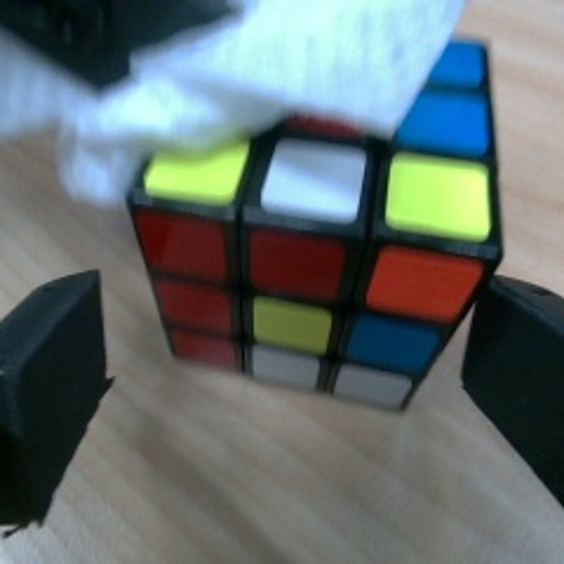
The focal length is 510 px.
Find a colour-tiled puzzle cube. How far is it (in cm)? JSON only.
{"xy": [320, 229], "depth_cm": 6.7}
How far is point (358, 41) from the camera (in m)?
0.065
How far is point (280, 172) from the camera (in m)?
0.072
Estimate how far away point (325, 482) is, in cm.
10.6
